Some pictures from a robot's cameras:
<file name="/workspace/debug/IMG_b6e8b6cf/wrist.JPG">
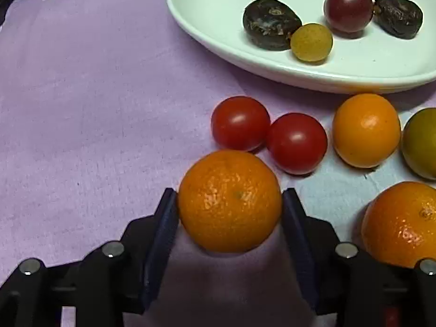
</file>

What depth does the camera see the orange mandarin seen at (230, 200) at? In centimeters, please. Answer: I'd estimate 10.3 centimeters.
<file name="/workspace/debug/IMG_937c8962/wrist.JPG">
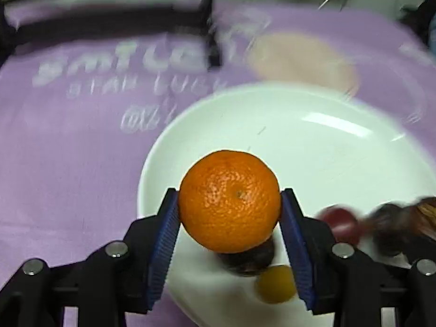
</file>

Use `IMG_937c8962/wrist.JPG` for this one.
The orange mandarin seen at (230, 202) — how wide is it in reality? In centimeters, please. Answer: 4.0 centimeters or so.
